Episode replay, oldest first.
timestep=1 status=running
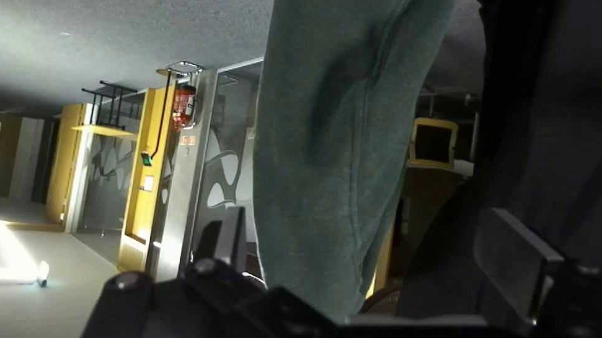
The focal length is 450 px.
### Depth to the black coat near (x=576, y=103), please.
Estimated at 29.8 cm.

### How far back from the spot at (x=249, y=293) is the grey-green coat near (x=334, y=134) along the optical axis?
The grey-green coat near (x=334, y=134) sits 12.1 cm further back.

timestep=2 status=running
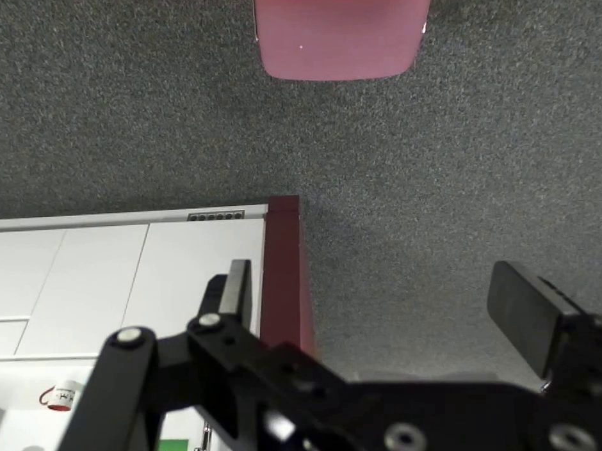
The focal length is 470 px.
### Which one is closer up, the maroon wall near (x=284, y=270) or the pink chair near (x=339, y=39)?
That would be the pink chair.

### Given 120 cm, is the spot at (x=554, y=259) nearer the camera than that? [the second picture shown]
no

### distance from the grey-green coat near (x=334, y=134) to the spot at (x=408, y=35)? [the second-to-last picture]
Roughly 6.5 cm.

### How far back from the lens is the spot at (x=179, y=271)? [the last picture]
Depth: 217.0 cm.

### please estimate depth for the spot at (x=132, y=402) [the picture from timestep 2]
8.8 cm from the camera.

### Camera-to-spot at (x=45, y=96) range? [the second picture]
188.8 cm, roughly.

